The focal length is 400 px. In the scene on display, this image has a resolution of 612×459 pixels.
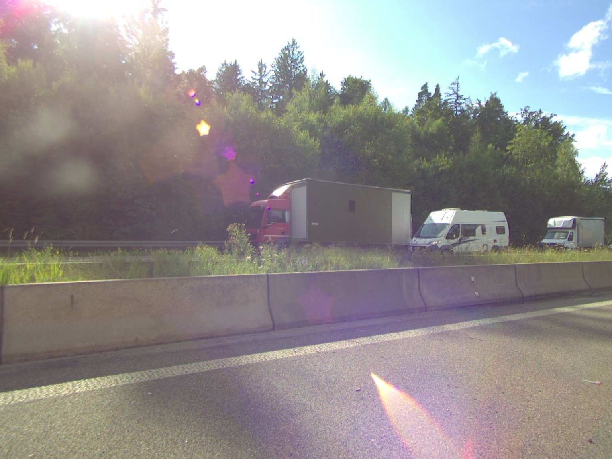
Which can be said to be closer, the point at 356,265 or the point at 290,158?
the point at 356,265

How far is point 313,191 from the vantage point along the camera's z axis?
2109 centimetres

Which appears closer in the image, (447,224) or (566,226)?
(447,224)

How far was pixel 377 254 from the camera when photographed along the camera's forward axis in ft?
30.9

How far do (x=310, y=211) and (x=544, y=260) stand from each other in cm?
1157

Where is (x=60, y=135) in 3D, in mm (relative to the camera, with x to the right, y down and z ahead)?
(-14536, -5331, 22783)

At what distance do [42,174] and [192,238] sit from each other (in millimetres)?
9119

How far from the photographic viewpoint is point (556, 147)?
5719 cm

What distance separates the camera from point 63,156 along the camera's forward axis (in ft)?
74.4

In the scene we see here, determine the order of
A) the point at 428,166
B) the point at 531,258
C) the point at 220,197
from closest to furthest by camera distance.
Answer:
the point at 531,258 < the point at 220,197 < the point at 428,166

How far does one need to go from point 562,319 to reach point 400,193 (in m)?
17.4

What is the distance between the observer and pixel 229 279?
5.99 metres

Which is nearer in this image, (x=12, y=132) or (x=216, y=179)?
(x=12, y=132)

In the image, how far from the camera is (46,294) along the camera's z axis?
469cm

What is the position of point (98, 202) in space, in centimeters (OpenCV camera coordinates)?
(-1269, -159, 2368)

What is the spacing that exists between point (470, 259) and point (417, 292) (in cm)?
271

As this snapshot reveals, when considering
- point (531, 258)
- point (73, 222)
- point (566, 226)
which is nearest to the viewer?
point (531, 258)

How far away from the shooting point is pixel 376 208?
76.1 feet

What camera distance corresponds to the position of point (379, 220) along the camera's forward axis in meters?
23.3

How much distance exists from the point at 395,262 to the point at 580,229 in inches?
1418

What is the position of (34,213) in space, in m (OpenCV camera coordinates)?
(-16.02, -0.91, 22.63)

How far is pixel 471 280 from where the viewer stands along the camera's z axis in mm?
9260

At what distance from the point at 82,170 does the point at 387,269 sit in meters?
21.3
